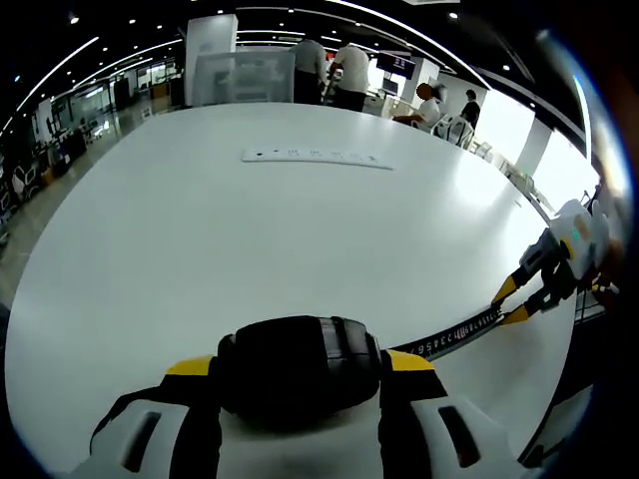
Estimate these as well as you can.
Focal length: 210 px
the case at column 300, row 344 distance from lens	6.8 centimeters
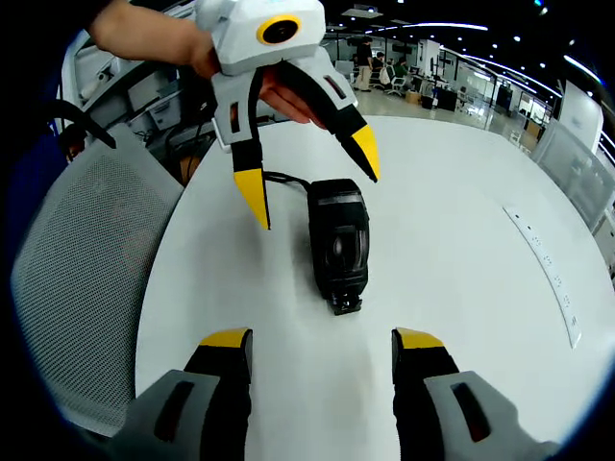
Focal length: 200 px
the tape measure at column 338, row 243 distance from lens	14.5 centimeters
